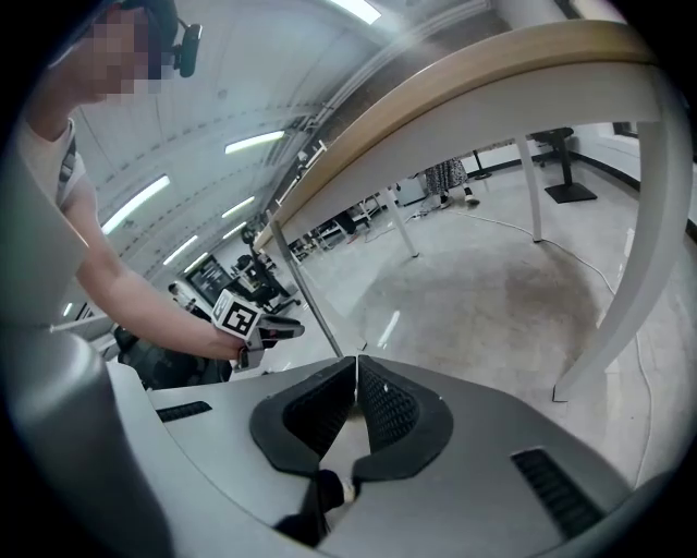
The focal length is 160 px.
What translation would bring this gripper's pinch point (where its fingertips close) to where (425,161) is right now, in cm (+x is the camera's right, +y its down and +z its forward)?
(7.0, -15.6, 1.8)

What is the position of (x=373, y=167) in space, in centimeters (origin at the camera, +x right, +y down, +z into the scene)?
(1.8, -11.1, 14.9)

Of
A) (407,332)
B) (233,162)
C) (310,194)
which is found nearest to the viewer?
(310,194)

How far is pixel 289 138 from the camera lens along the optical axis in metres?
2.68

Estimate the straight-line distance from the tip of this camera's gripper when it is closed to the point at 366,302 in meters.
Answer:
1.04

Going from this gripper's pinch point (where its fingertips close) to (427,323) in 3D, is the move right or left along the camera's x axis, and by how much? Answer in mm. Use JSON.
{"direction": "right", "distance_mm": 349}

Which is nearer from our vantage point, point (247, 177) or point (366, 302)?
point (366, 302)

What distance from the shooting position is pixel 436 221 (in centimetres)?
154.7

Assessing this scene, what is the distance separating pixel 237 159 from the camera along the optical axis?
8.012 ft

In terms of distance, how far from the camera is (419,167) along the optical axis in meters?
0.13

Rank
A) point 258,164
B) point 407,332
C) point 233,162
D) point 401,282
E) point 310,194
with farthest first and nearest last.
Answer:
1. point 258,164
2. point 233,162
3. point 401,282
4. point 407,332
5. point 310,194

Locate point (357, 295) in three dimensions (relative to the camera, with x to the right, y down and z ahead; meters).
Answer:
(0.019, 0.152, 1.266)

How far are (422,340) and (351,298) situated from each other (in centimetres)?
70.8

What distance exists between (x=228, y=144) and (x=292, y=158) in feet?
6.96

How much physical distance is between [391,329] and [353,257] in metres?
1.31

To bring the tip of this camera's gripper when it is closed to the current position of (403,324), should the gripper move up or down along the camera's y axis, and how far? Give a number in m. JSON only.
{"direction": "down", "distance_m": 0.193}

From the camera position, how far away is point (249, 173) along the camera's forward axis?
3.15m

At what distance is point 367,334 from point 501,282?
740mm

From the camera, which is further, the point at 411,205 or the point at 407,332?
the point at 411,205

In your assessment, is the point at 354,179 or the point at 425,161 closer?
the point at 425,161

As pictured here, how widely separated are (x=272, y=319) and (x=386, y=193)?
3.411ft

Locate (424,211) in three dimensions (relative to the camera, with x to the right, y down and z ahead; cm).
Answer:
(88.3, -82.7, 194.8)

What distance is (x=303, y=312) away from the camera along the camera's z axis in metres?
1.59

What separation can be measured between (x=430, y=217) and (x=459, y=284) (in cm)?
119.8

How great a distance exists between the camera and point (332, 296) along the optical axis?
58.78 inches

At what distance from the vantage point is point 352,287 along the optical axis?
143.3 centimetres

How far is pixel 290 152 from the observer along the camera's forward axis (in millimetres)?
3135
